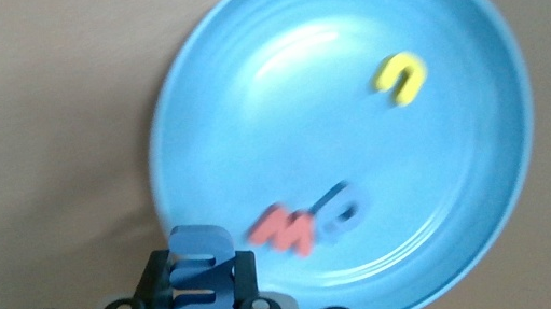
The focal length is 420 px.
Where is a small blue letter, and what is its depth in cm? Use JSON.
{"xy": [201, 276], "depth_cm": 15.0}
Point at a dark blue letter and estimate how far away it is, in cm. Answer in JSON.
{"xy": [343, 209], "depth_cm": 22.9}
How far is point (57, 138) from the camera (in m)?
0.207
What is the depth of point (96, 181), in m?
0.213
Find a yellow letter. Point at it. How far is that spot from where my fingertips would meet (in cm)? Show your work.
Where the fingertips would meet: at (202, 271), depth ≈ 16.4 cm
Yellow letter: at (400, 76), depth ≈ 22.2 cm
Forward = object depth - fingertip depth = 22.2 - 16.4 = 5.8 cm
Right of the fingertips ≈ 10.2 cm
Down from the fingertips ≈ -8.3 cm
Distance = √(forward² + right² + down²) = √(5.8² + 10.2² + (-8.3)²) = 14.4 cm
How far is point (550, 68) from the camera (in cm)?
24.1
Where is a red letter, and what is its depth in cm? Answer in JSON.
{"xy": [285, 229], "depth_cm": 22.2}
